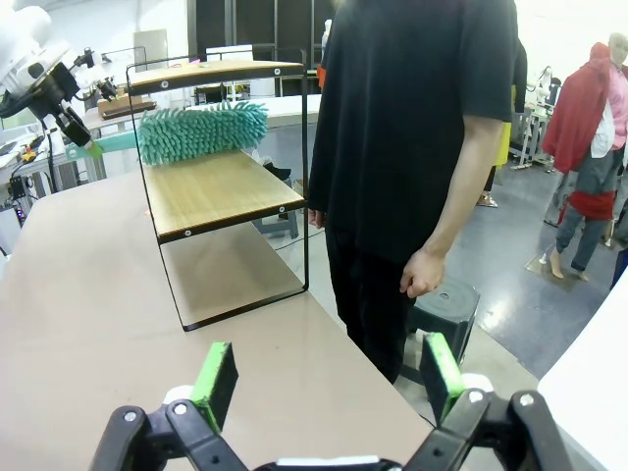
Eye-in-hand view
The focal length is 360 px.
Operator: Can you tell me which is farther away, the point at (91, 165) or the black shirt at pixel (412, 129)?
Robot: the point at (91, 165)
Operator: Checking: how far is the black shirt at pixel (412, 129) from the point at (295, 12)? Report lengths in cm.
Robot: around 833.8 centimeters
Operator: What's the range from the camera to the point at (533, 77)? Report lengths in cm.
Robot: around 383.1 centimeters
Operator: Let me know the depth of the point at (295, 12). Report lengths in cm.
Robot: around 700.1 centimeters
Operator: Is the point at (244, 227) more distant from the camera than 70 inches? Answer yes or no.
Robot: no
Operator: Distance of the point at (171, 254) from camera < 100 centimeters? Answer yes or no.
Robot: yes
